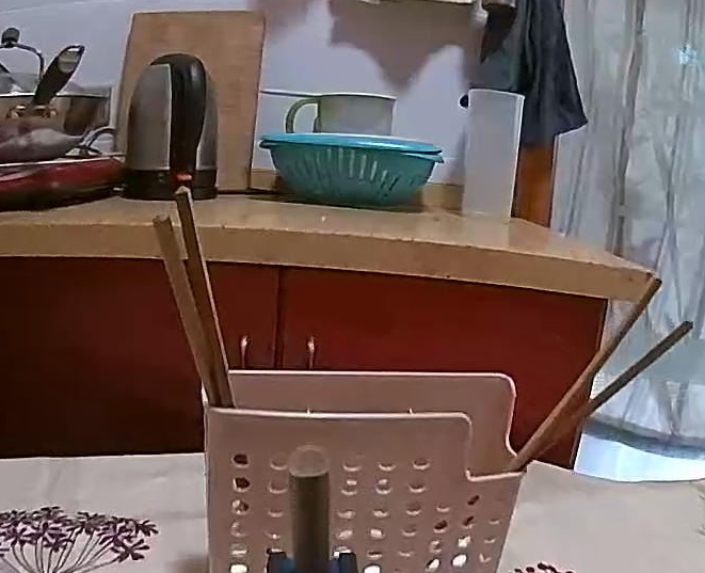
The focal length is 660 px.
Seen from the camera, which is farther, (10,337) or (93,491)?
(10,337)

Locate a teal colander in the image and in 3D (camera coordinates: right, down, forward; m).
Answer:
(352, 164), at (0.001, -0.183, 0.975)

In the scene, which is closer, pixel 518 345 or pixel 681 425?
pixel 518 345

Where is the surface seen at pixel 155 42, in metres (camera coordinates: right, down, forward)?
(-0.360, -0.476, 1.152)

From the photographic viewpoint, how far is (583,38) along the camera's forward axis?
1.412 metres

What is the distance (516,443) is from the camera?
2.484 ft

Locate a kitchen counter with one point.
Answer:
(208,237)

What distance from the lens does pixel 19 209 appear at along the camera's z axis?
0.799 metres

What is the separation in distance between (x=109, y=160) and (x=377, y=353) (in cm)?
56.0

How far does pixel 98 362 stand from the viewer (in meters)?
0.713

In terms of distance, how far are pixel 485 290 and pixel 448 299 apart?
42 mm

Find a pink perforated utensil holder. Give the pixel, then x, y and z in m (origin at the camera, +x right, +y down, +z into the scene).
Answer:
[368, 514], at (0.009, 0.121, 0.336)

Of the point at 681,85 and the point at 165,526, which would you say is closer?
the point at 165,526

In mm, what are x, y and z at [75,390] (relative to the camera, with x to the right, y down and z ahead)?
(-325, 113, 718)

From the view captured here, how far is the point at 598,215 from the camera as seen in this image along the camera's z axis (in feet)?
4.854

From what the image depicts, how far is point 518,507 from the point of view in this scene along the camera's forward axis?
52.5 cm

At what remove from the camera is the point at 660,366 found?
1529 mm

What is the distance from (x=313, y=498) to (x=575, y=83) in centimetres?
122.2

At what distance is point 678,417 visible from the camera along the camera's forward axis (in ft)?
5.090

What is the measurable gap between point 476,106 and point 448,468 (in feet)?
2.568

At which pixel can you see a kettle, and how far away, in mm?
(173, 125), 936 mm

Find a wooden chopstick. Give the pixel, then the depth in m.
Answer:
(311,514), 0.104 m
